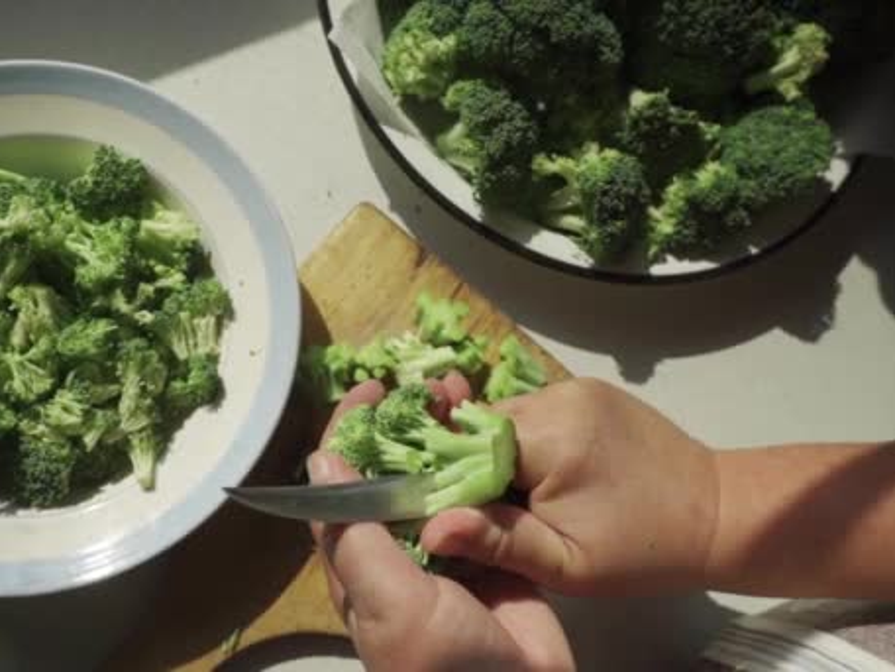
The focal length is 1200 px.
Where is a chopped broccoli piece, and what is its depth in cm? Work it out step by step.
Position in the image: (595, 199)
Edge pixels: (550, 156), (632, 238)
Size in pixels = sqrt((632 - 550)^2 + (238 - 156)^2) = 116 px
Actual size: about 5.3 cm
Distance from the camera = focal length * actual size / size in pixels = 1200 * 5.3 / 116 = 54.8 cm
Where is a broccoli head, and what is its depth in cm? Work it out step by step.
Position in the image: (489, 140)
Edge pixels: (468, 79), (513, 207)
Size in pixels = sqrt((513 - 468)^2 + (207 - 79)^2) = 136 px
Actual size: about 6.1 cm
Distance from the camera = focal length * actual size / size in pixels = 1200 * 6.1 / 136 = 53.8 cm
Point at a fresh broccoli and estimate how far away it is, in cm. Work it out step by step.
Position in the image: (430, 447)
Edge pixels: (338, 425), (513, 466)
Size in pixels = sqrt((513 - 338)^2 + (466 - 425)^2) = 180 px
Actual size: about 7.4 cm
Distance from the camera = focal length * actual size / size in pixels = 1200 * 7.4 / 180 = 49.3 cm
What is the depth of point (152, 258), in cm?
52.2
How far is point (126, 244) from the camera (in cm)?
50.3
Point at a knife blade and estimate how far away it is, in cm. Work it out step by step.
Position in the image: (342, 500)
Edge pixels: (234, 500), (432, 490)
Size in pixels = sqrt((432 - 234)^2 + (500 - 490)^2) = 198 px
Actual size: about 7.7 cm
Distance from the camera = focal length * actual size / size in pixels = 1200 * 7.7 / 198 = 46.7 cm
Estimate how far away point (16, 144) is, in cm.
51.7
